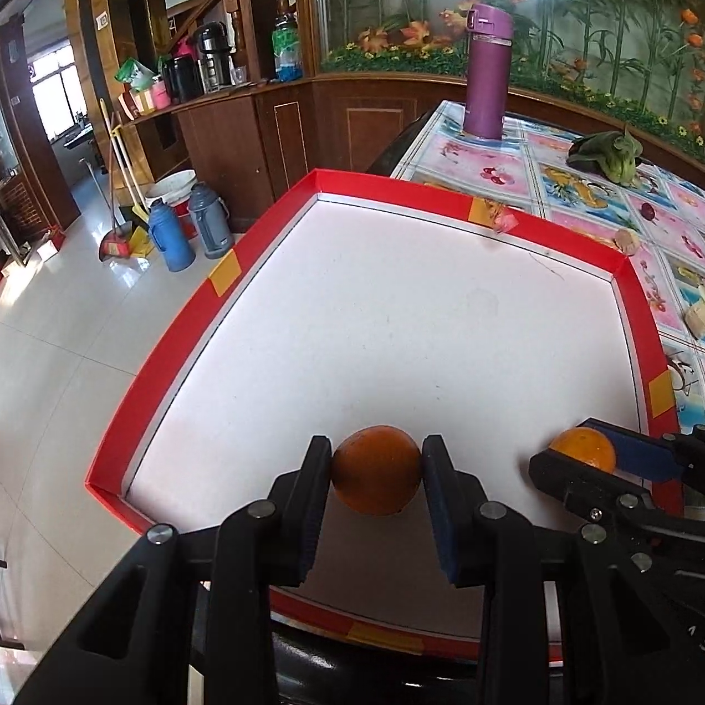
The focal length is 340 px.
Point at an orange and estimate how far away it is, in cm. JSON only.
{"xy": [376, 477], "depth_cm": 10.5}
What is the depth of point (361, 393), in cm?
15.7
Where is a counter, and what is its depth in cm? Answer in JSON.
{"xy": [587, 184], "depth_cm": 33.9}
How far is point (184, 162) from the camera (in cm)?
151.3
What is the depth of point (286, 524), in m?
0.074
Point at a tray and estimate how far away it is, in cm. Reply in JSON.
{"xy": [222, 275], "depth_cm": 17.2}
